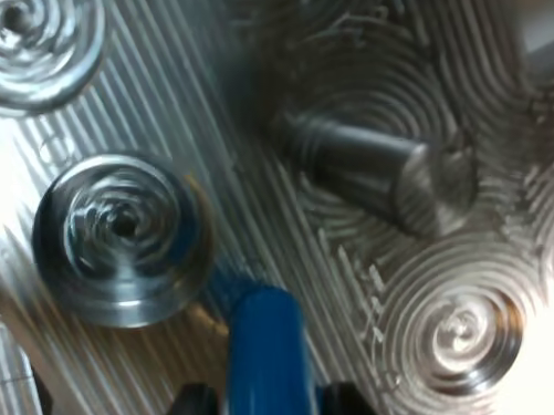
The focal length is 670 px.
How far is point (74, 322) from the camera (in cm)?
15.5
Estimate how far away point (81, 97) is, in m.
0.14
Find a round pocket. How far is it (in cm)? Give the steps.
Pixel: (121, 240)
Opposite edges: (32, 241), (210, 241)
Span in pixels = 210 − 32 = 178 px
Actual span ≈ 4.0 cm
Depth = focal length × actual span / span in pixels = 670 × 4.0 / 178 = 15.1 cm
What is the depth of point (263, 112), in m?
0.15
